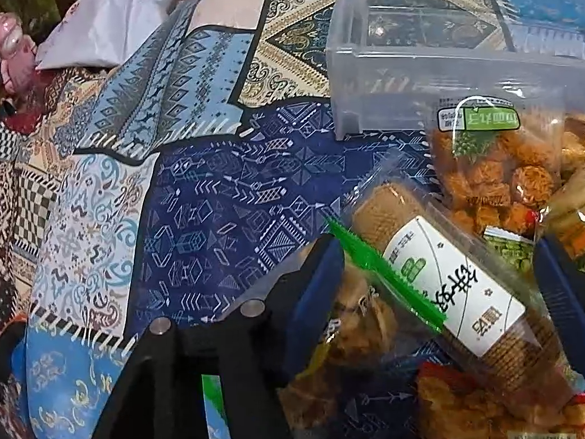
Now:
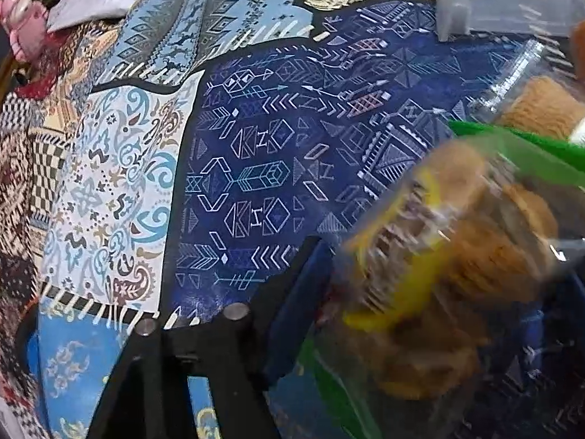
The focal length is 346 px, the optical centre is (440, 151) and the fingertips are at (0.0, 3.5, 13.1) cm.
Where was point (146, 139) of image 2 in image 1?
[116, 202]
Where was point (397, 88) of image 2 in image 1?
[292, 185]
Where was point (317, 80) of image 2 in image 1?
[236, 172]
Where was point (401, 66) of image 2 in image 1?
[299, 165]
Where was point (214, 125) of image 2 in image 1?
[163, 200]
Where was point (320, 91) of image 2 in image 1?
[237, 181]
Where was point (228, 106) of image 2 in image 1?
[173, 186]
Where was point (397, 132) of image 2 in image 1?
[286, 223]
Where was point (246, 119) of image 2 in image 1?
[185, 197]
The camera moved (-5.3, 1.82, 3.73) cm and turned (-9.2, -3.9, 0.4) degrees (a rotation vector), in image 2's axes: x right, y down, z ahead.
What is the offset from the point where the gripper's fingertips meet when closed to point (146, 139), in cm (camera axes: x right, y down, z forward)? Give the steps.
In image 1: (116, 202)
Lens distortion: too large to triangulate
Estimated depth ≈ 14.5 cm
Right of the camera ≈ -16.9 cm
Down from the camera ≈ -0.7 cm
From the fingertips = (right, down, depth) - fingertips = (-16.9, -0.7, 14.5) - (0.0, 3.5, 13.1) = (-16.9, -4.2, 1.4) cm
Is that point where the fingertips would close? no
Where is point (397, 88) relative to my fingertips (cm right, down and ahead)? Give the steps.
In image 1: (292, 185)
Lens distortion: too large to triangulate
Estimated depth ≈ 15.9 cm
Right of the camera = (x - centre x) * depth / focal length = (397 - 440) * 15.9 / 346 = -2.0 cm
Down from the camera = (y - centre y) * depth / focal length = (88 - 151) * 15.9 / 346 = -2.9 cm
From the fingertips = (right, down, depth) - fingertips = (-2.0, -2.9, 15.9) - (0.0, 3.5, 13.1) = (-2.0, -6.4, 2.8) cm
Is that point where the fingertips would close? no
